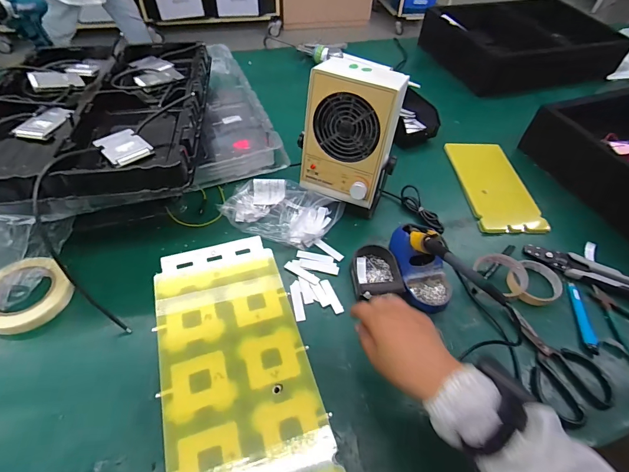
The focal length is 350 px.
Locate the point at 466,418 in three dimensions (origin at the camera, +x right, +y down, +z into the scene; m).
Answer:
(0.145, 0.173, 0.330)

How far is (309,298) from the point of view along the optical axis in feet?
1.842

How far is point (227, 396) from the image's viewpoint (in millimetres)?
335

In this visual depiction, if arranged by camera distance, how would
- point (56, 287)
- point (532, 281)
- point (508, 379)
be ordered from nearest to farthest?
point (508, 379), point (56, 287), point (532, 281)

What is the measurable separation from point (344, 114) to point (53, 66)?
601mm

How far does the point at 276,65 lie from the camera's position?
3.350 feet

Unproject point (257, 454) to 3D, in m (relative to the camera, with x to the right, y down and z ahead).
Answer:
(-0.047, 0.186, 0.304)

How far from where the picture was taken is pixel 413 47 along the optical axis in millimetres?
1106

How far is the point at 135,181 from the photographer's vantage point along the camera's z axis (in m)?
0.540

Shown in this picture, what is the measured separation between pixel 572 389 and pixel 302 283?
417mm

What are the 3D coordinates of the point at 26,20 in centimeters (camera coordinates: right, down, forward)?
(-63.5, -47.6, 81.7)

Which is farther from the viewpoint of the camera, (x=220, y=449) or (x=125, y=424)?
(x=125, y=424)

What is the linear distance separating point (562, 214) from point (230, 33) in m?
2.458

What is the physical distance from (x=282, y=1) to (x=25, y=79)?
2.283 m

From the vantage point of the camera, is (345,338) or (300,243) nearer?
(345,338)

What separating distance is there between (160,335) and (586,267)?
2.229ft

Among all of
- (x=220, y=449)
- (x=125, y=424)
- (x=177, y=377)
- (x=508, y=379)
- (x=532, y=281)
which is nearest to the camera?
(x=220, y=449)

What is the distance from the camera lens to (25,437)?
43.0 centimetres

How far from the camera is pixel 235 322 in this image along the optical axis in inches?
15.05

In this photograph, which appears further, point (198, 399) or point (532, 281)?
point (532, 281)

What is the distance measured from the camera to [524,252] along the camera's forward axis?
0.631 m

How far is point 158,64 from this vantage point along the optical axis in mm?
755

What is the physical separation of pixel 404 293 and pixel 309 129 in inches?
12.12
